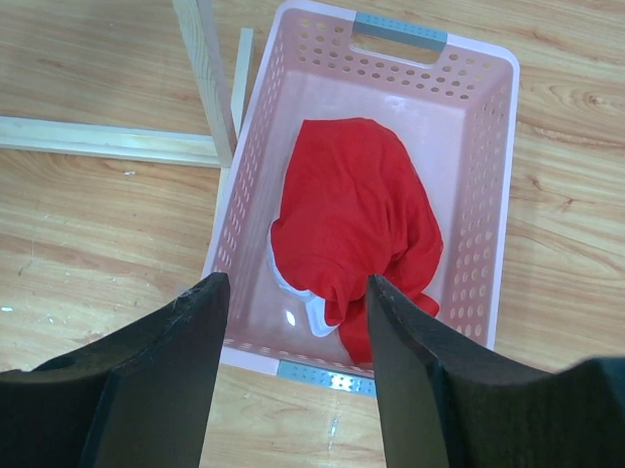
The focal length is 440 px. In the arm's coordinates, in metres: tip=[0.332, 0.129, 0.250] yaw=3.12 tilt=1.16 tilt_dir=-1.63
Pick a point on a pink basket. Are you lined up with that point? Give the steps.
Pink basket: pixel (444, 102)
Going straight down, the gripper lands at: (285, 329)
Error right in the image ≈ 0.153 m
Error up in the image ≈ 0.221 m
Image right, in the arm's axes = (cos(yaw), sin(yaw)) = (cos(3.12), sin(3.12)) = (-1.000, 0.022)
Image up, in the arm's axes = (-sin(yaw), cos(yaw)) = (-0.022, -1.000)
Move = error right * image right + error up * image up = 0.153 * (-1.000, 0.022) + 0.221 * (-0.022, -1.000) = (-0.158, -0.218) m
Target = tip + move = (0.332, 0.129) + (-0.158, -0.218) = (0.174, -0.089) m
Distance to move = sqrt((-0.158)^2 + (-0.218)^2) = 0.269 m
Lined up (within 0.02 m)? 0.269 >= 0.02, so no
